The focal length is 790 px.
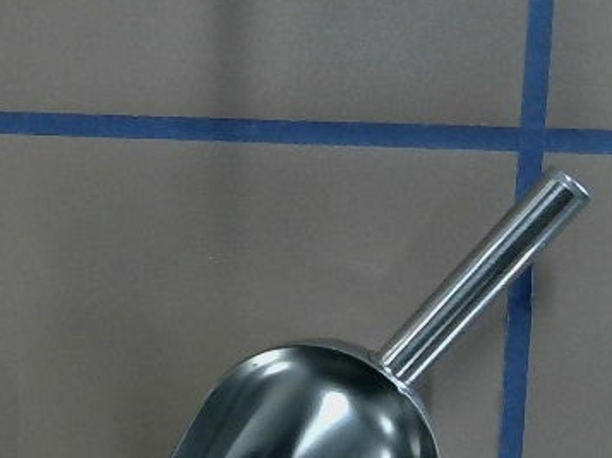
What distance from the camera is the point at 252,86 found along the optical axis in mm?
350

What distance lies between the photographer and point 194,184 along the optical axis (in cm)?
35.0

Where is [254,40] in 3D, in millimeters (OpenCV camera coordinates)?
(-22, -81, 351)

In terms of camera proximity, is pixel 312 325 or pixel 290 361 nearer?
pixel 290 361

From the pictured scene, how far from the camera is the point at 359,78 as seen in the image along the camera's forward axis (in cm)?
34.6

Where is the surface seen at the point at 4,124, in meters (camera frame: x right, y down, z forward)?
(-0.136, -0.047, 0.359)

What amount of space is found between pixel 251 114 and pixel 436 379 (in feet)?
0.460

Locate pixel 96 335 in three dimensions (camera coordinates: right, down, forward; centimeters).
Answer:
(-9.4, 4.8, 35.1)

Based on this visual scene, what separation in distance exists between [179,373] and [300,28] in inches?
6.28

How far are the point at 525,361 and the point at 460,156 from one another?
90 millimetres

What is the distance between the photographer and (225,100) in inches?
13.81

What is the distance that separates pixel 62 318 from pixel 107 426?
53 mm

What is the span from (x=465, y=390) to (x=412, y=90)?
0.130 m

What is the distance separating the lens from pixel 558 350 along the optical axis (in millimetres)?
334

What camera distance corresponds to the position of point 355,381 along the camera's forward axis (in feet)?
0.999

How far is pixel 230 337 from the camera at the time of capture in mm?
347

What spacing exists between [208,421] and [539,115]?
0.610 ft

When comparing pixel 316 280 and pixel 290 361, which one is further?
pixel 316 280

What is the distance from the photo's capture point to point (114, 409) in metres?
0.349

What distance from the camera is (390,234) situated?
1.123 ft
